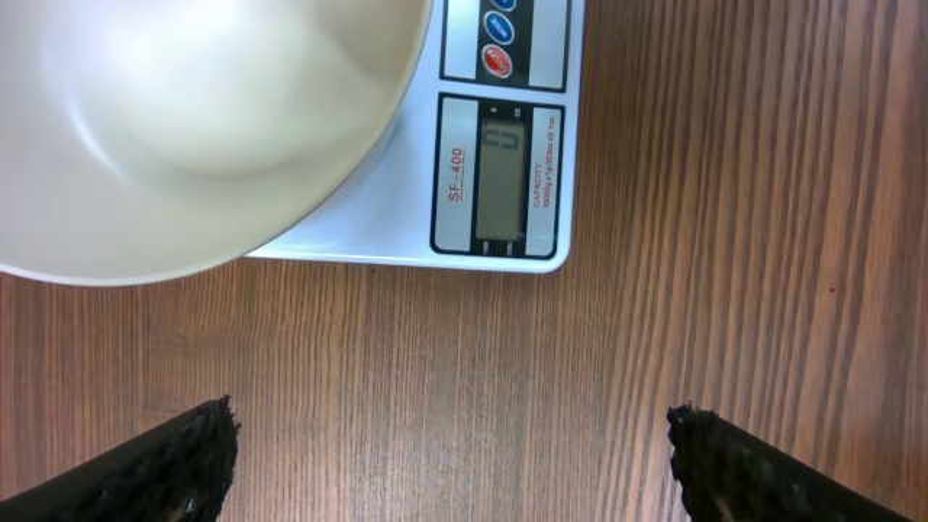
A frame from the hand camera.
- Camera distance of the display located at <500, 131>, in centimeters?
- It's roughly 20.2 centimeters from the lens.
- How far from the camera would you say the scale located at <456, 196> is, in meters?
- Roughly 0.201 meters.
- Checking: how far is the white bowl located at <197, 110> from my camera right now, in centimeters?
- Roughly 17.8 centimeters.
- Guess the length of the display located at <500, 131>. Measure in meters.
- 0.051 meters or so.
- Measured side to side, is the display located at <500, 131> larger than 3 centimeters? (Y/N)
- N
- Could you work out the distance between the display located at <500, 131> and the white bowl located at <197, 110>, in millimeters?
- My estimate is 120 millimeters.
